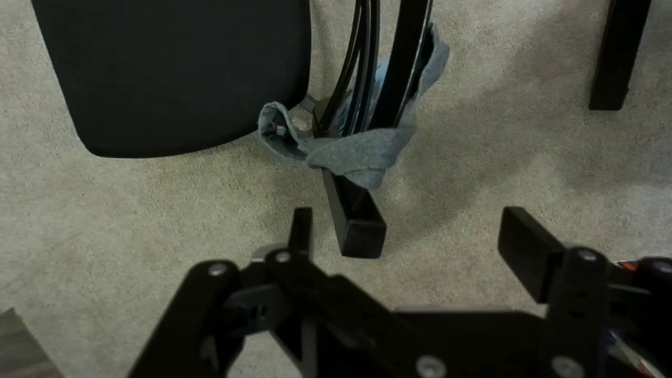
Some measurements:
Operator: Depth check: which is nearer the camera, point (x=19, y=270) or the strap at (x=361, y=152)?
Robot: The strap at (x=361, y=152)
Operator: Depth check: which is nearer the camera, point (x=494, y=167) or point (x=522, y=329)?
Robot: Point (x=522, y=329)
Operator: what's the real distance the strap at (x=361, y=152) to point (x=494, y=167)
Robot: 3 feet
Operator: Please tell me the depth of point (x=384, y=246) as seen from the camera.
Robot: 4 feet
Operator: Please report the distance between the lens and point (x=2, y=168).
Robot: 4 feet
